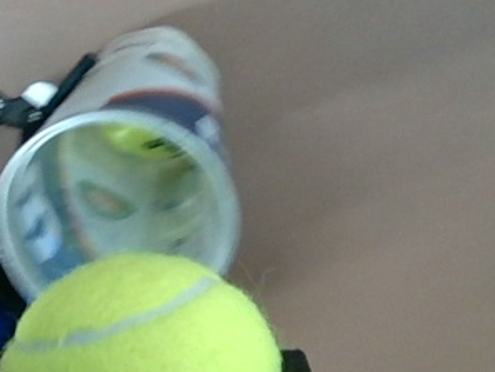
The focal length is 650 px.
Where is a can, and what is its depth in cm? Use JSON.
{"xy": [124, 172], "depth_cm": 30.2}
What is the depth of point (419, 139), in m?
0.41
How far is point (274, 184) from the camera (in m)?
0.43
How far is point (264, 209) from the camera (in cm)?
43.5
